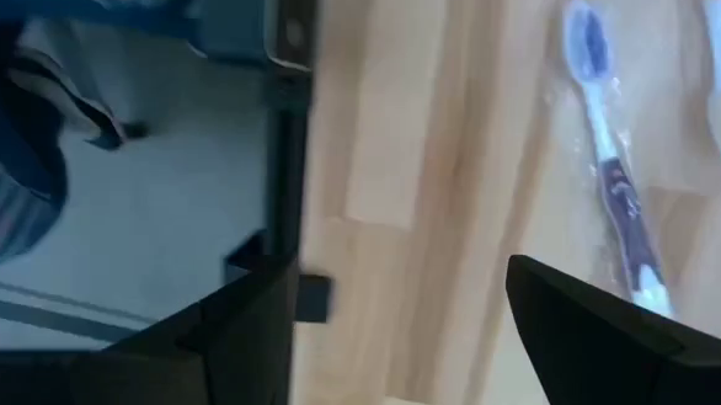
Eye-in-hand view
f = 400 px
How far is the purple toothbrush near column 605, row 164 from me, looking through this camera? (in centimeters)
16.8 cm or so.
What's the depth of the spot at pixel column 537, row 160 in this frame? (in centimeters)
I'd estimate 17.3 cm.
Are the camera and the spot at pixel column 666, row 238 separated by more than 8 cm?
yes
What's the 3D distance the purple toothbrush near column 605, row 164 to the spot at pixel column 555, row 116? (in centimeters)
Roughly 3.0 cm in a straight line.
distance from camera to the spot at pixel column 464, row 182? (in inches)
Its depth is about 7.1 in.
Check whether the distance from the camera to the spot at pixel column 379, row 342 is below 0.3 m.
yes
